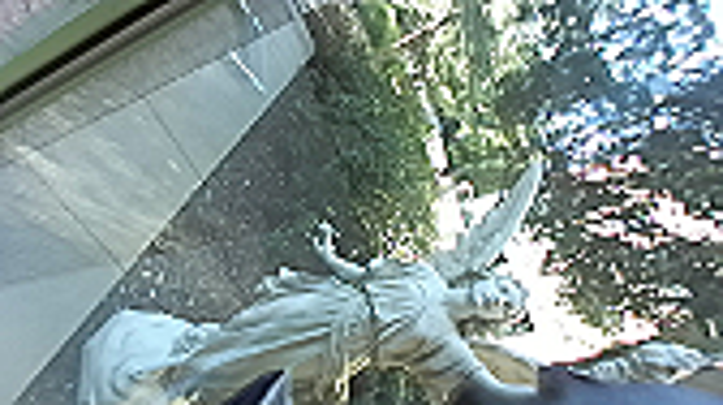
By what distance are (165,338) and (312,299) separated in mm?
564

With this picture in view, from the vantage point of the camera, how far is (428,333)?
908mm

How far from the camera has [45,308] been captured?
3.950 feet

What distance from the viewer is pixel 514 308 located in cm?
92.4

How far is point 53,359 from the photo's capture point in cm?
119.5

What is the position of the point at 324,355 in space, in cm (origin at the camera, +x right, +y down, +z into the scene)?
(-8.4, 36.5, 92.7)

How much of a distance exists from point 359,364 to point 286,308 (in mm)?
224

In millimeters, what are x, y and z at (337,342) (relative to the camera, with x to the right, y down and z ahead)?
(-53, 334, 925)

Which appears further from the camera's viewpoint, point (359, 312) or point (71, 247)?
point (71, 247)

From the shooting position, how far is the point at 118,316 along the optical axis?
4.211ft

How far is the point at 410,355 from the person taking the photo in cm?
92.5

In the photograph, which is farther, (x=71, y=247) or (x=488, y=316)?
(x=71, y=247)

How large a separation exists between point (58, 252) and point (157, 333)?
0.44 metres

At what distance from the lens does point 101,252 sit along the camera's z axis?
4.578 ft

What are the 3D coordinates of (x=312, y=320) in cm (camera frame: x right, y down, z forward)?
(-11.7, 28.9, 94.6)

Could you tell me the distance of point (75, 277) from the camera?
1302 mm

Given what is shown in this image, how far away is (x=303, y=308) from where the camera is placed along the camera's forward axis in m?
0.96

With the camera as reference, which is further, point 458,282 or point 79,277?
point 79,277

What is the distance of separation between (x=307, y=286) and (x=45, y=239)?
0.90m

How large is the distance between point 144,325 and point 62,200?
492 millimetres

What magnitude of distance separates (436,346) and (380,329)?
0.14 m
